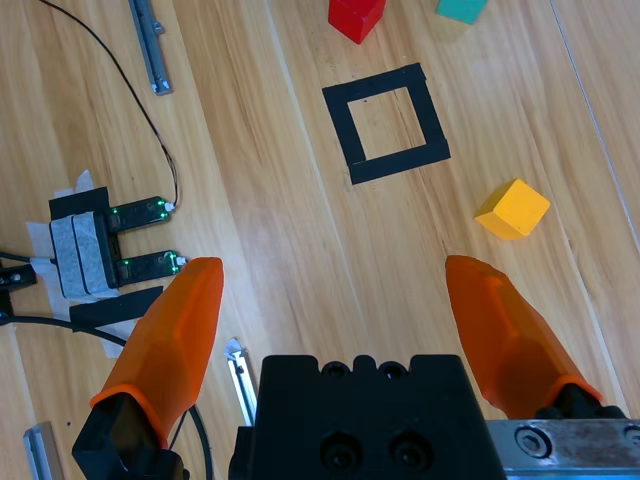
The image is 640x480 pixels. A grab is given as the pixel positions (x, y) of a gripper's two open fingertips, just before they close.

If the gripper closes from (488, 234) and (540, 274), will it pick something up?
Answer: No

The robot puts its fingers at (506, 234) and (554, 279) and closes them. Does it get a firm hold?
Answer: No

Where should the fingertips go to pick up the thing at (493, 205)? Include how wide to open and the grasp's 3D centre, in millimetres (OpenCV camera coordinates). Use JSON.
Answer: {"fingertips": [[477, 189], [533, 234]], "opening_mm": 68, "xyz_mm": [178, -35, 373]}

